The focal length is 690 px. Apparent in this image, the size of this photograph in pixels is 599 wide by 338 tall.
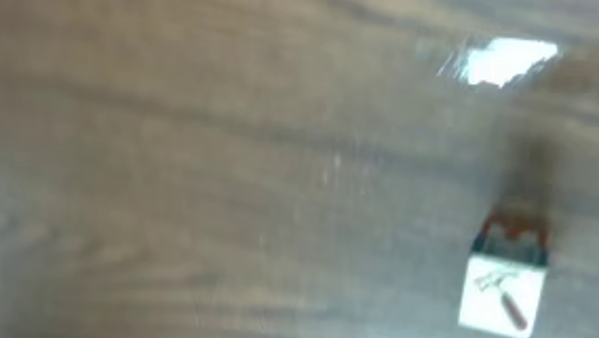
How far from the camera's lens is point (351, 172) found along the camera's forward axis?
344 millimetres

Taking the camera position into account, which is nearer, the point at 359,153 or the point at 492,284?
the point at 492,284

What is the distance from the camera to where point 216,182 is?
0.375 metres

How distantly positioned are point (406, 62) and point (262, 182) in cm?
9.8

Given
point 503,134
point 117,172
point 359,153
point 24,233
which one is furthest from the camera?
point 24,233

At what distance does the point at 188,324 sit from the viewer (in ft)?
1.322

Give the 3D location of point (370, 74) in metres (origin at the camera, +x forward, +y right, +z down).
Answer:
(0.331, 0.034, -0.044)

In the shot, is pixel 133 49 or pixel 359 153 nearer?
pixel 359 153

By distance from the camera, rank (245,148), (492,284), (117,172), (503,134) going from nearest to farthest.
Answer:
(492,284)
(503,134)
(245,148)
(117,172)

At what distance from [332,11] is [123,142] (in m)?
0.142

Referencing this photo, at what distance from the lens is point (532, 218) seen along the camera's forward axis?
1.036 feet

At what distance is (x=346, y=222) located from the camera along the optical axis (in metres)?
0.352

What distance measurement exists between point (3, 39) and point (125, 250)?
139mm

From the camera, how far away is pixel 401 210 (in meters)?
0.339

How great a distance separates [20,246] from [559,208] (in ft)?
1.069

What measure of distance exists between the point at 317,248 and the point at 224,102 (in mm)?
90

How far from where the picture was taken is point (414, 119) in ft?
1.073

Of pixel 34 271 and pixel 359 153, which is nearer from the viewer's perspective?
pixel 359 153

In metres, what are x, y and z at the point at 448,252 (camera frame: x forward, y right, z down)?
(0.335, 0.074, 0.042)

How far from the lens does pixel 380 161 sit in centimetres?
33.8

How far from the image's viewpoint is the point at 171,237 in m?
0.394

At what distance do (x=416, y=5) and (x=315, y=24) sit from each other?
0.163 ft

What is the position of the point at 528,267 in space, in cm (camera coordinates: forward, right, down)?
(26.4, 9.0, 3.9)
